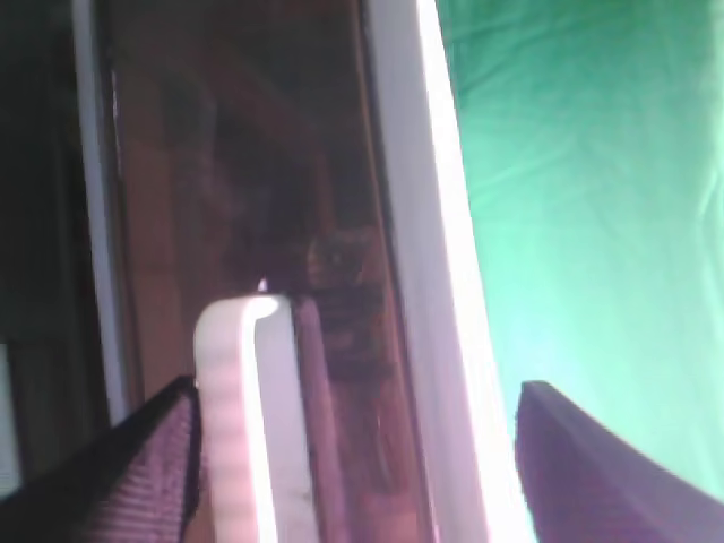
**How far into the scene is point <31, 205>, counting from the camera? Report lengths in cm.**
approx. 16.1 cm

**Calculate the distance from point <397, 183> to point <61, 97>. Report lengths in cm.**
approx. 10.4 cm

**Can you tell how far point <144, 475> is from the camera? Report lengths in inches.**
approx. 3.3 in

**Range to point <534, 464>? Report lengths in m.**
approx. 0.106 m

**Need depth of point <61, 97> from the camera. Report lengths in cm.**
approx. 16.5 cm

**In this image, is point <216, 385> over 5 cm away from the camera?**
yes

